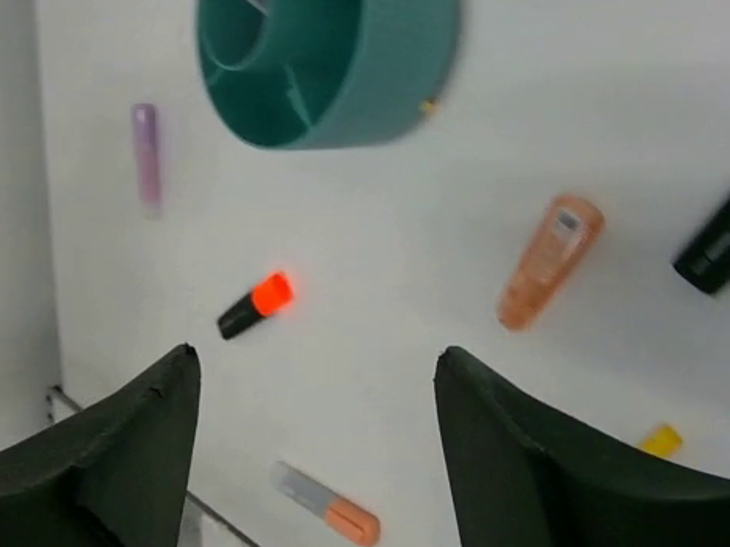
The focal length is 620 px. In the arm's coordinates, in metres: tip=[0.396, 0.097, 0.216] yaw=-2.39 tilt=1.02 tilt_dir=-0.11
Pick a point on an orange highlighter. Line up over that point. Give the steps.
Orange highlighter: pixel (357, 525)
Going straight down, the gripper lands at: (652, 261)
Offset right in the image ≈ -0.193 m
Offset up in the image ≈ -0.223 m
Image right, in the arm's axes = (cos(yaw), sin(yaw)) = (cos(-2.39), sin(-2.39)) = (-0.731, -0.683)
Image up, in the arm's axes = (-sin(yaw), cos(yaw)) = (0.683, -0.731)
Move = offset right · image right + offset up · image up = -0.193 · (-0.731, -0.683) + (-0.223) · (0.683, -0.731) = (-0.011, 0.295) m
Target = tip + move = (0.396, 0.097) + (-0.011, 0.295) = (0.385, 0.392) m
Length of the move = √((-0.011)² + 0.295²) = 0.295 m
Lined up already (within 0.02 m)? 0.295 ≥ 0.02, so no
